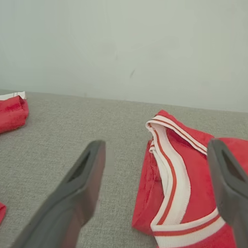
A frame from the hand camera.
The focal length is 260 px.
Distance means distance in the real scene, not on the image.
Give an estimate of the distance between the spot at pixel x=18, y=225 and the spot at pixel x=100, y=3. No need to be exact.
467 mm
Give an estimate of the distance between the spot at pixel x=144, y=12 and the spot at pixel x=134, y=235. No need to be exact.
462 mm
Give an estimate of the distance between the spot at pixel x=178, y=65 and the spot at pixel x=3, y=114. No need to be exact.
375 mm
